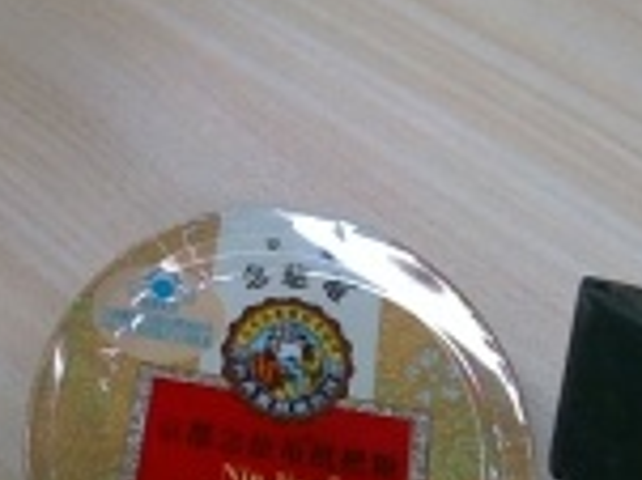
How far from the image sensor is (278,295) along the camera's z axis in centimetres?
13.5

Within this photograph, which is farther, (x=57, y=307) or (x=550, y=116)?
(x=550, y=116)

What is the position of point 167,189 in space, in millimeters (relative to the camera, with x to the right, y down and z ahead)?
(-28, -9, 165)

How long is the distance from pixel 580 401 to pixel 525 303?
0.068 metres

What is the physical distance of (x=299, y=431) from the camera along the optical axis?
128mm

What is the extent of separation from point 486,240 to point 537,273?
0.034 feet

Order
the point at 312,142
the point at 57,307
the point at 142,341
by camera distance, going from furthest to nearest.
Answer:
the point at 312,142 → the point at 57,307 → the point at 142,341

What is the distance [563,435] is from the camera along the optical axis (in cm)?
12.8

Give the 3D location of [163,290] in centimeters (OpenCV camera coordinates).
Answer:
(-2.3, 0.7, 13.1)

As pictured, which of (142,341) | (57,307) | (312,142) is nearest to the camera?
(142,341)

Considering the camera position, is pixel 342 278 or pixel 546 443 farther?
pixel 546 443

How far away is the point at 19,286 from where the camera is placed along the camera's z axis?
15.3cm

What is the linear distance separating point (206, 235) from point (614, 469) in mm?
63

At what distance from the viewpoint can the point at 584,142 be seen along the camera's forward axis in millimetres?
186

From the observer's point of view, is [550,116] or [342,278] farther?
[550,116]

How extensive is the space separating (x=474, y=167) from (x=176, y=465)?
85mm

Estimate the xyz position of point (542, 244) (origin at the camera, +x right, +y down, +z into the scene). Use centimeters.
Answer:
(3.8, 0.1, 17.6)

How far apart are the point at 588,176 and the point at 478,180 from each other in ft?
0.068

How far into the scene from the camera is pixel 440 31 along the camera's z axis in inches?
7.46

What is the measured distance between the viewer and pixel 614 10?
0.654 feet

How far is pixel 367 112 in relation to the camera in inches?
7.06

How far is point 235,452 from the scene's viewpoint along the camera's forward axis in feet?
0.409
